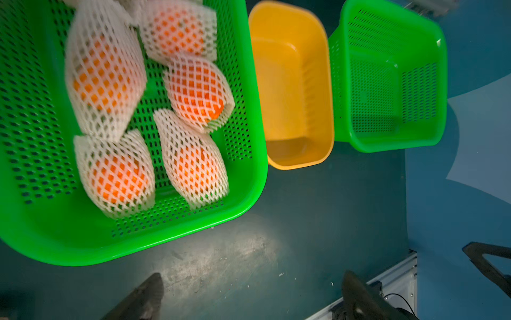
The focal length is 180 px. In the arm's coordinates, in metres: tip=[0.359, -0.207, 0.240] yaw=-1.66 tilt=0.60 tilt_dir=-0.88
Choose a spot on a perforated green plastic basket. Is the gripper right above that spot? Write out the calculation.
Perforated green plastic basket: pixel (54, 226)
Going straight down, the gripper lands at: (200, 203)
Error right in the picture ≈ -0.143 m
Error up in the picture ≈ -0.005 m
Picture right, in the arm's axes = (cos(yaw), sin(yaw)) = (cos(-1.66), sin(-1.66)) = (-0.089, -0.996)
Picture up, in the arm's axes = (-sin(yaw), cos(yaw)) = (0.996, -0.089)
Move = error right * picture right + error up * picture up = -0.143 * (-0.089, -0.996) + (-0.005) * (0.996, -0.089) = (0.008, 0.143) m
Target = tip + move = (0.359, -0.207) + (0.008, 0.143) = (0.367, -0.064) m
Distance to move = sqrt(0.008^2 + 0.143^2) = 0.143 m
Lined up (within 0.02 m)? 0.143 >= 0.02, so no
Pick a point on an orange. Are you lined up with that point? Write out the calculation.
Orange: pixel (119, 180)
Going straight down, the gripper lands at: (200, 203)
Error right in the picture ≈ -0.088 m
Error up in the picture ≈ 0.033 m
Picture right, in the arm's axes = (cos(yaw), sin(yaw)) = (cos(-1.66), sin(-1.66)) = (-0.089, -0.996)
Picture up, in the arm's axes = (-sin(yaw), cos(yaw)) = (0.996, -0.089)
Move = error right * picture right + error up * picture up = -0.088 * (-0.089, -0.996) + 0.033 * (0.996, -0.089) = (0.041, 0.085) m
Target = tip + move = (0.359, -0.207) + (0.041, 0.085) = (0.400, -0.122) m
Distance to move = sqrt(0.041^2 + 0.085^2) = 0.094 m
Lined up (within 0.02 m)? 0.094 >= 0.02, so no
